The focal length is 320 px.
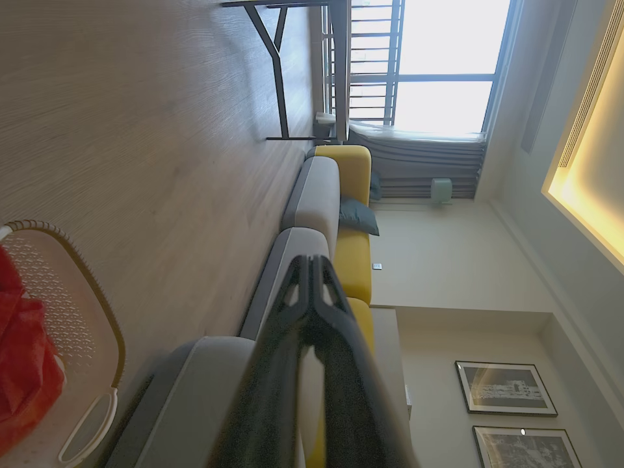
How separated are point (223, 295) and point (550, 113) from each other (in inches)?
128.49

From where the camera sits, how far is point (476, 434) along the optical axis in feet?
6.753

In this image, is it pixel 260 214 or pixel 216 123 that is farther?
pixel 260 214

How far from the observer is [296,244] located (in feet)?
6.046

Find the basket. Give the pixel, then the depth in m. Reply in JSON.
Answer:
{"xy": [94, 325], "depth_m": 0.475}

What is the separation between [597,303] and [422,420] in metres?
1.517

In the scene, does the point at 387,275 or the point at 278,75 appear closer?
the point at 278,75

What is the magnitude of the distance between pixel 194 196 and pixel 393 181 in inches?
127.60

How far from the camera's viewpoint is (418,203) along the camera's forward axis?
387.9 cm

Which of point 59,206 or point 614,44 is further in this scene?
point 614,44

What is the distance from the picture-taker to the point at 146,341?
2.626 feet

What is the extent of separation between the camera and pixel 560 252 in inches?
103.24

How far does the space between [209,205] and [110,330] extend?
0.682m

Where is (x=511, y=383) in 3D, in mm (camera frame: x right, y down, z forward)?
(1478, 1112, 2319)

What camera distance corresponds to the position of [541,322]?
252.5 cm

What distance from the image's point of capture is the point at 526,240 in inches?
122.27

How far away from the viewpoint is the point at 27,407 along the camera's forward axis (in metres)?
0.374

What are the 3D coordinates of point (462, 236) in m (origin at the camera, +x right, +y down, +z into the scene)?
(1.580, 0.023, 3.304)
